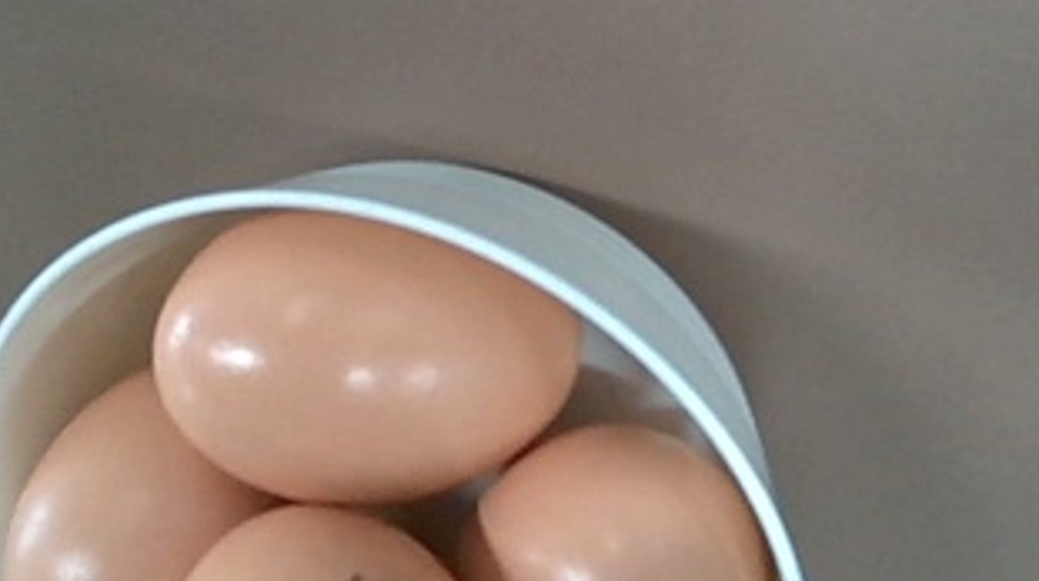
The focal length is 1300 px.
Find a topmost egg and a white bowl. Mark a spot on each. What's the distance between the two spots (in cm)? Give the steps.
Topmost egg: at (342, 358), depth ≈ 15.3 cm
White bowl: at (75, 335), depth ≈ 18.3 cm
Difference in the image plane ≈ 4.0 cm
Depth difference = 18.3 - 15.3 = 3.0 cm
Total distance = sqrt(difference in the image plane^2 + depth difference^2) = sqrt(4.0^2 + 3.0^2) = 5.0 cm
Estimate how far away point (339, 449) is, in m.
0.157
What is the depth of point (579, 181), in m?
0.183
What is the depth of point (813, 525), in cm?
19.0
